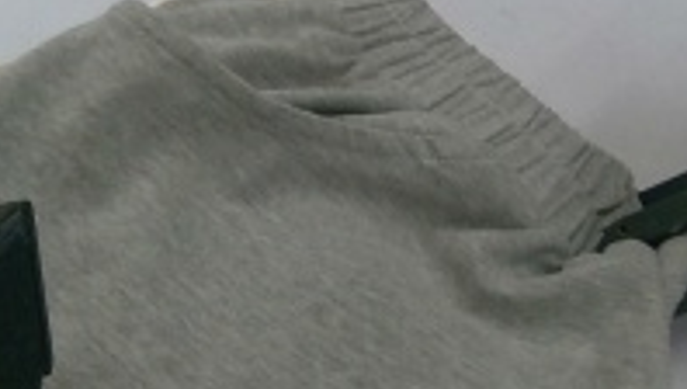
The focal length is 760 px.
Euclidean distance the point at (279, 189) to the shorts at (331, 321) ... 1.8 inches.
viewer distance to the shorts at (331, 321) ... 7.8 inches.
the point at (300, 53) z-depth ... 9.3 inches.
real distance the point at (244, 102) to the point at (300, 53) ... 1.0 inches.
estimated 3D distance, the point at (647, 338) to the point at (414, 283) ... 2.5 inches.
